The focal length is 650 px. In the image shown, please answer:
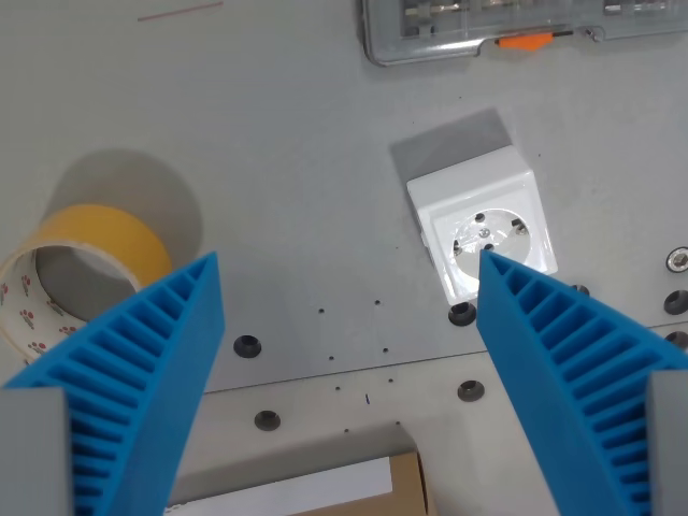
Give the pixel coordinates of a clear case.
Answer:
(484,27)

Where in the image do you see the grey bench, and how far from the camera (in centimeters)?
[280,140], 36.4 centimeters

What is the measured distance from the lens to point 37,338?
0.374 metres

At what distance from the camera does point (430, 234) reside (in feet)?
1.110

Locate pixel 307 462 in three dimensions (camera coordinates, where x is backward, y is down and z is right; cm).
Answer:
(-46.7, 14.2, -2.8)

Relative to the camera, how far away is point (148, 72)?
1.137 feet

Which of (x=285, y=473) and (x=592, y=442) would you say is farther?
(x=285, y=473)

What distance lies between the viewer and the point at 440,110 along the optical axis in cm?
35.8

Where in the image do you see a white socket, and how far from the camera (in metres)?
(486, 228), 0.353 metres

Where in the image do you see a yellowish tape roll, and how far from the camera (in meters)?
[75,274], 0.397 meters

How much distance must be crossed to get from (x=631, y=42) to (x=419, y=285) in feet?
0.581

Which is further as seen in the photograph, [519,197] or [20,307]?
[20,307]

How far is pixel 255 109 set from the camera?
0.356 meters

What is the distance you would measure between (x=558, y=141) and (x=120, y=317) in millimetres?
308

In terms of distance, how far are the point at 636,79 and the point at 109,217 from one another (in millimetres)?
299

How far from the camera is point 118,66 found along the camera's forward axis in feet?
1.132

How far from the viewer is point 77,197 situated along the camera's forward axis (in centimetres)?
37.6

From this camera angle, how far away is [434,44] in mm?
328

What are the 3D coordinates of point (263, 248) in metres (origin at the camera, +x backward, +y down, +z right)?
(-0.392, -0.010, -0.051)

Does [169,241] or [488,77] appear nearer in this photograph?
[488,77]

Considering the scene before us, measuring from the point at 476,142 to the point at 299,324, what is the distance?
0.157 m
